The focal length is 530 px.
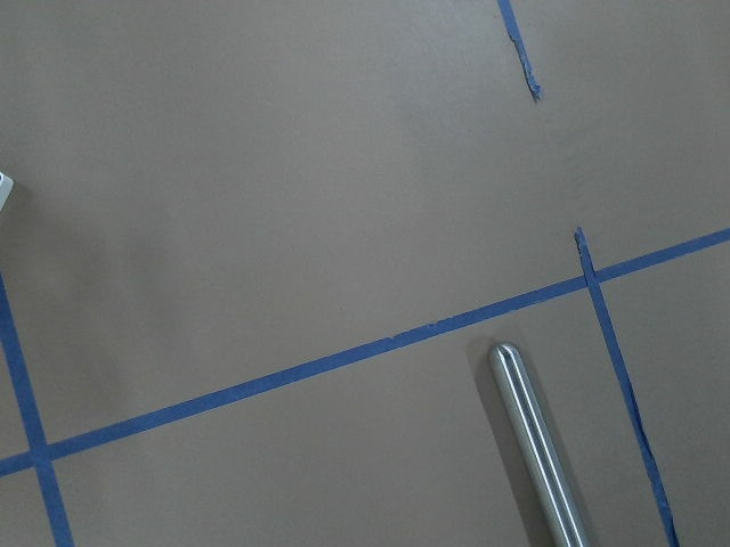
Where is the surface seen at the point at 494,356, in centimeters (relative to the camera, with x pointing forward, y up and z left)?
(38.1, -5.7, -9.2)

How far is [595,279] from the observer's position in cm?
41.3

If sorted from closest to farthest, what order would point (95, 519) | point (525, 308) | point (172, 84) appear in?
point (95, 519) < point (172, 84) < point (525, 308)

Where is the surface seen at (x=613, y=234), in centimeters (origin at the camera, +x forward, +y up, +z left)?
(42.0, 3.4, -19.6)

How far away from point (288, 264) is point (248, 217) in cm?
4.3

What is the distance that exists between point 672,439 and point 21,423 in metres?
0.461

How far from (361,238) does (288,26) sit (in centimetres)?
16.4

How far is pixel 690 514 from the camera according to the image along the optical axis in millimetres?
408

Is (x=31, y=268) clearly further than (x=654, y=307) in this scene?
No

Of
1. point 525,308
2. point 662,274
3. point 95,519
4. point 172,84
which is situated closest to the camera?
point 95,519

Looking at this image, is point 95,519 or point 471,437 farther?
point 471,437

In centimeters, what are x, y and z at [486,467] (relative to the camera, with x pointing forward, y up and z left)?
(38.0, -13.7, -8.7)

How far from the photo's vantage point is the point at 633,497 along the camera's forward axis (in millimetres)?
400

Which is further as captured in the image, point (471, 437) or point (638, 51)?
point (638, 51)

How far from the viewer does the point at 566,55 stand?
1.409 feet

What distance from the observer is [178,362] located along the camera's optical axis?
1.141 ft

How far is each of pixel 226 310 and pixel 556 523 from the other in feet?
0.898

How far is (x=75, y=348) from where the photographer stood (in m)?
0.337

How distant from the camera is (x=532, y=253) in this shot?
1.329 feet

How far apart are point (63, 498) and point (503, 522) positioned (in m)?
0.293

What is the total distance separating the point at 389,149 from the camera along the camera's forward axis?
0.392 m

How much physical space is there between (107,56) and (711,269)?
1.598 ft

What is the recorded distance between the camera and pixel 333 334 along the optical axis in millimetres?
369
